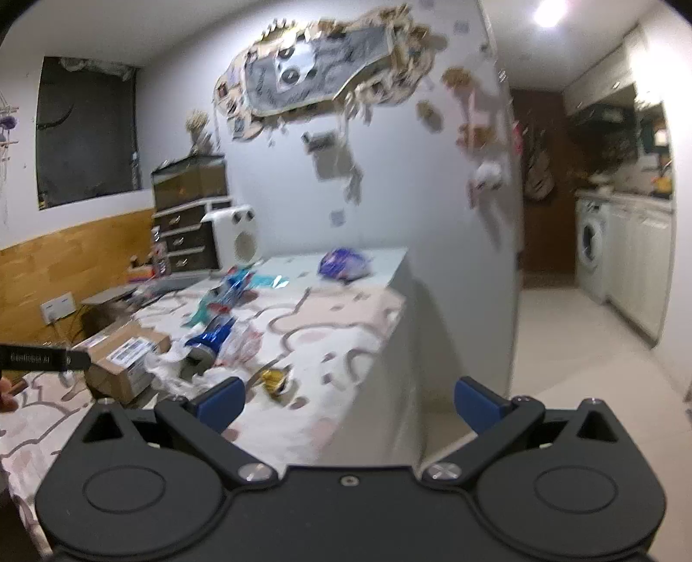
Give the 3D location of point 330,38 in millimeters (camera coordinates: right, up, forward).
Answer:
(-67, 976, 1023)

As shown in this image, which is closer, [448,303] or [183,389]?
[183,389]

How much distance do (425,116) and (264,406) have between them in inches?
42.70

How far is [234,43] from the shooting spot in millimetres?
1136

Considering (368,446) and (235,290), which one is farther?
(235,290)

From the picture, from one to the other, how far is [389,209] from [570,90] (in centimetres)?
267.8

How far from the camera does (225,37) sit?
1138 mm

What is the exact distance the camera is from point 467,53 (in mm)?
905

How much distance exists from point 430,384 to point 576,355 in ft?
3.310

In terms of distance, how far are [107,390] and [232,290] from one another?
42.4cm

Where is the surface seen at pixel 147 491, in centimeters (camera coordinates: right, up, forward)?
(-3.7, -3.8, 4.1)

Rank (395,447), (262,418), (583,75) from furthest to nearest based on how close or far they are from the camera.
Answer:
1. (583,75)
2. (395,447)
3. (262,418)

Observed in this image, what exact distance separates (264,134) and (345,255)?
76.6cm

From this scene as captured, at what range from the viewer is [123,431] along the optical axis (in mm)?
62

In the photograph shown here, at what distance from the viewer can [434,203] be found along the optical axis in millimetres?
1122

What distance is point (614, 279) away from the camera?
1838mm

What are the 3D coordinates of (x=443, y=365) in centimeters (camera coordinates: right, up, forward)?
(41.1, -35.4, 128.8)

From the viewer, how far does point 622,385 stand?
1141mm

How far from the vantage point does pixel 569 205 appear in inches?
103.10

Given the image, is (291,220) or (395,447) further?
(291,220)

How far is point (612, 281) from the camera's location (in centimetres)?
188.0

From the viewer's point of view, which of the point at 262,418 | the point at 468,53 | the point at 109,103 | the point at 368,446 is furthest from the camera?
the point at 109,103

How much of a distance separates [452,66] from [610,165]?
2.564 m
